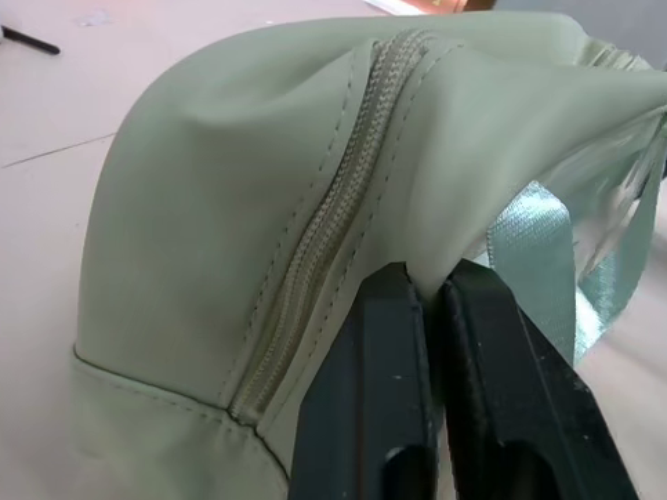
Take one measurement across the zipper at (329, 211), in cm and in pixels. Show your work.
Physical span ≈ 9.3 cm
Edge pixels: (239, 420), (408, 31)
Span in pixels = √((408 − 239)² + (420 − 31)²) = 424 px
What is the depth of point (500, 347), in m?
0.068
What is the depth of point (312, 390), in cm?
6.6
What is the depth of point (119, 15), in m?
0.437
